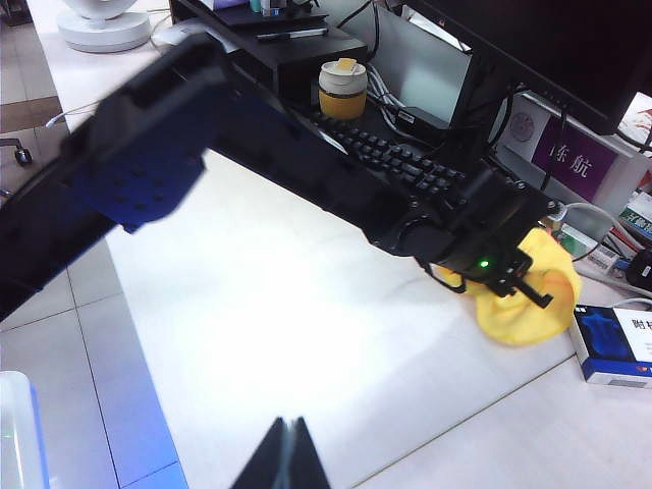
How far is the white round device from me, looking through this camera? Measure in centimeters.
106.2

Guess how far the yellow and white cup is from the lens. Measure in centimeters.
79.3

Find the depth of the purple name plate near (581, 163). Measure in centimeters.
63.1

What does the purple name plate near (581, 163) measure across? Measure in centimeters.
10.2

